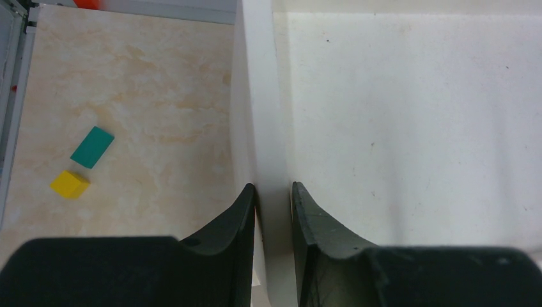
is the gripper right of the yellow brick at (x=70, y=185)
yes
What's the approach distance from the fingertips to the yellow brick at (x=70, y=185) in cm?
10.0 centimetres
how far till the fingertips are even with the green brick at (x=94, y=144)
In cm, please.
15.5 centimetres
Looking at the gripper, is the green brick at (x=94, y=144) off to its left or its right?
left
